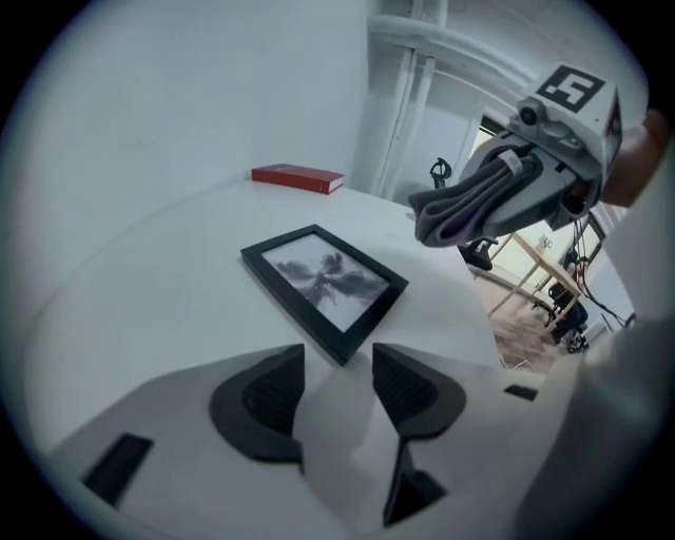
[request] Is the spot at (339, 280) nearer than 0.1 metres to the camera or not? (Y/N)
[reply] N.
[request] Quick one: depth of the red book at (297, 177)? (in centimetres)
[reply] 38.6
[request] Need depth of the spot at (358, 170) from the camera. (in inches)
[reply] 62.7
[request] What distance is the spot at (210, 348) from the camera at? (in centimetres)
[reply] 9.2
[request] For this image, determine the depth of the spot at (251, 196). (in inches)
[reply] 12.2
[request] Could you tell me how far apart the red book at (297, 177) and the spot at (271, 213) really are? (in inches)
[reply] 7.6
